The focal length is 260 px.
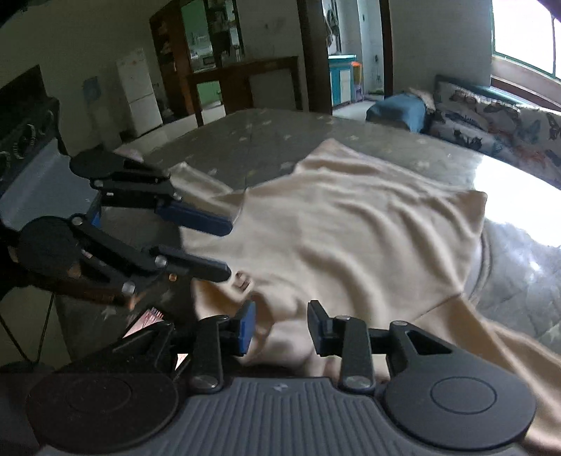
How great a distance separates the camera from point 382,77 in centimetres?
362.9

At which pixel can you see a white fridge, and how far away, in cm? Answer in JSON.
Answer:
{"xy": [140, 91], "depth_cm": 327.3}

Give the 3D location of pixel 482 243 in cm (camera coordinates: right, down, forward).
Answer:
(24.1, -0.1, 24.1)

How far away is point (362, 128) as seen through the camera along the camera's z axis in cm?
53.9

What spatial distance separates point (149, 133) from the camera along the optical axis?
3576 millimetres

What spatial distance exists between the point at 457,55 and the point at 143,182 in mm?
2149

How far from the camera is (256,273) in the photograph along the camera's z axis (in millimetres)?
240

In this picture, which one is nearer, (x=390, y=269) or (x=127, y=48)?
(x=390, y=269)

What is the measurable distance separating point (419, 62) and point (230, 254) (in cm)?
211.6

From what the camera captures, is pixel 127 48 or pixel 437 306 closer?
pixel 437 306

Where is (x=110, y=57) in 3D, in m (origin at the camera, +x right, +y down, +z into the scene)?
(-2.818, -3.101, 2.788)

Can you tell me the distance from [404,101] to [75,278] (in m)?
1.594

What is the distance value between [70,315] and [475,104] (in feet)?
6.670

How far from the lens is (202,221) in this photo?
0.198 metres

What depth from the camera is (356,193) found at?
13.09 inches

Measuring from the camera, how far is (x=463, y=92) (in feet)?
3.907

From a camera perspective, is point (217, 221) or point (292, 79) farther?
point (292, 79)

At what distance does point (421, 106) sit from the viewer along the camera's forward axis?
1237 millimetres
